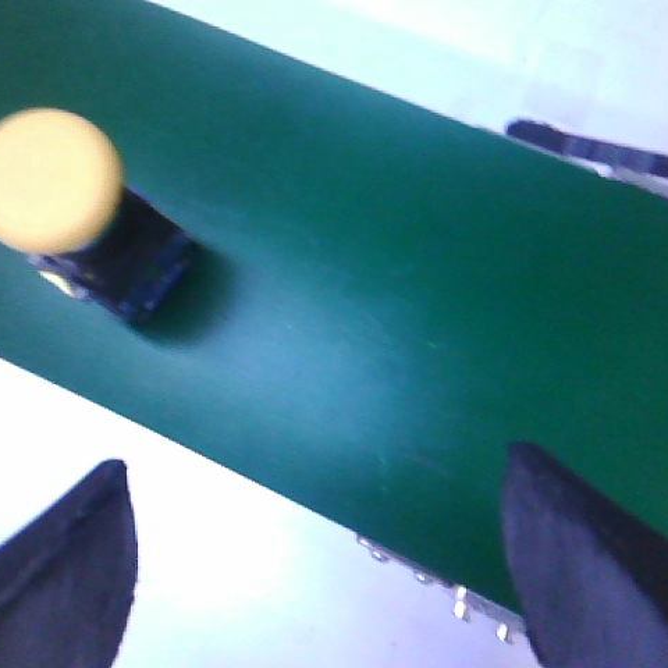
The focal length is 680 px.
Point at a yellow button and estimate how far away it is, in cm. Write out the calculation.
Position in the image: (45, 177)
Endpoints: (44, 109), (44, 253)
Size in pixels = 253 - 109 = 144 px
True size ≈ 3.7 cm
Depth = focal length * true size / size in pixels = 680 * 3.7 / 144 = 17.5 cm
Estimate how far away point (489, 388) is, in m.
0.23
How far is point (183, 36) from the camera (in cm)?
27.1
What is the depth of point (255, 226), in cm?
25.2
